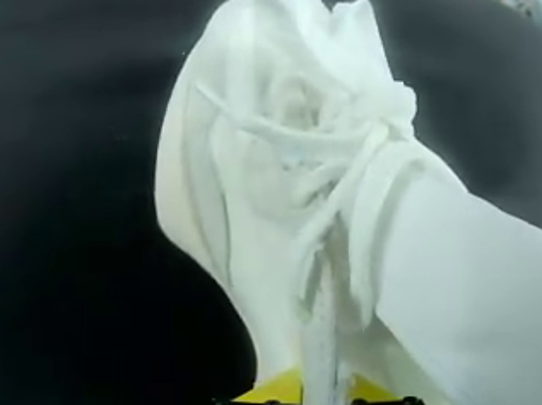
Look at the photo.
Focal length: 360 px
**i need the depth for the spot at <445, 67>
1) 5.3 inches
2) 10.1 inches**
2)

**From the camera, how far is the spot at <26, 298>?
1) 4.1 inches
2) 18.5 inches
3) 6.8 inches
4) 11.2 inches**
3)

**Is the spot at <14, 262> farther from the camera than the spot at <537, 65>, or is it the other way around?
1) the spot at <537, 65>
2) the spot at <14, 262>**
1)

